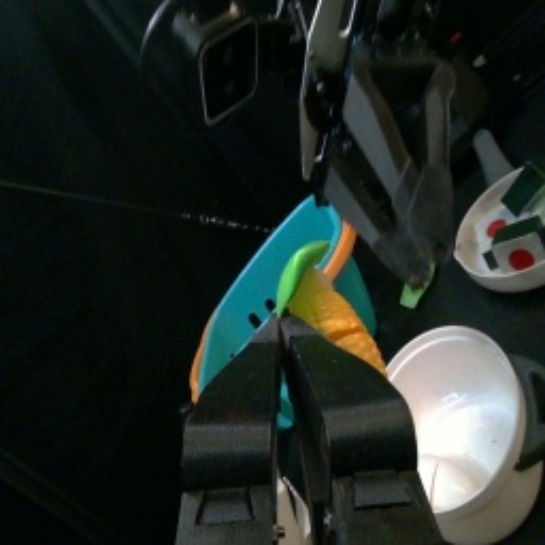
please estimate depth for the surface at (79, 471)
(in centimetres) 39.5 centimetres
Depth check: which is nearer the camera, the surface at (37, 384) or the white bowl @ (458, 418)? the white bowl @ (458, 418)
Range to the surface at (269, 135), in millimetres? 715 millimetres
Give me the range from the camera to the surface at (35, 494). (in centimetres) 35.1 centimetres
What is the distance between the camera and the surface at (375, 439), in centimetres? 7.1 centimetres
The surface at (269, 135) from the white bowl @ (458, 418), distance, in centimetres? 56.2 centimetres
